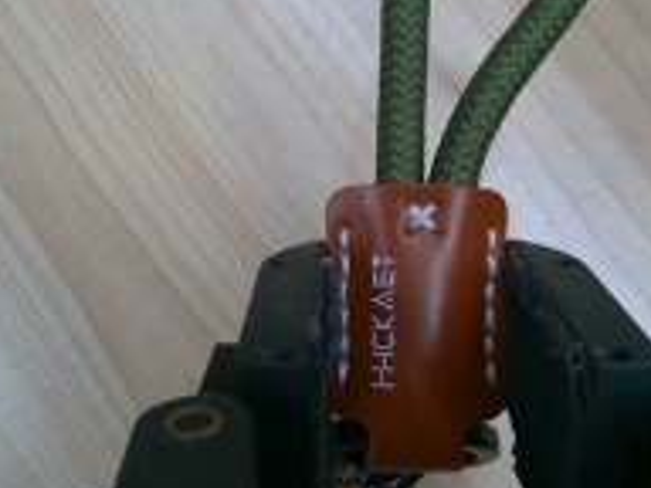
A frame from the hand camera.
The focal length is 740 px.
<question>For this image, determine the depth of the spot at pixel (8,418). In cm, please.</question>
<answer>Maybe 16.4cm.</answer>
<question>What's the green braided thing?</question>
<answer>It's a cord, like a strap or lanyard.</answer>
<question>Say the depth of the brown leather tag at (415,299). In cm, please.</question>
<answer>Roughly 8.3cm from the viewpoint.</answer>
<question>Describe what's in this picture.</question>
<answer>A black gripper holds a brown leather piece with white stitching and a green braided cord coming out of it, above a light wood-grain surface.</answer>
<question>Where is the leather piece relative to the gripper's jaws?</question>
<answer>Between the two black jaws</answer>
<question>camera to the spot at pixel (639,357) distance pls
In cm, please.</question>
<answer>It's roughly 7.1cm from the lens.</answer>
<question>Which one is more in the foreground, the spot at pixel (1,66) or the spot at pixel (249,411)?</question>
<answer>The spot at pixel (249,411), I think.</answer>
